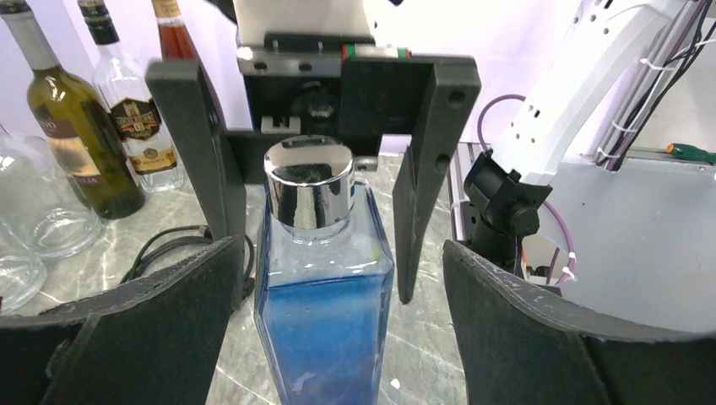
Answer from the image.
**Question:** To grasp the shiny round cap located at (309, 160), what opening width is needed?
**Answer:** around 31 millimeters

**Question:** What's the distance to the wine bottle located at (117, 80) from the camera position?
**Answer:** around 483 millimeters

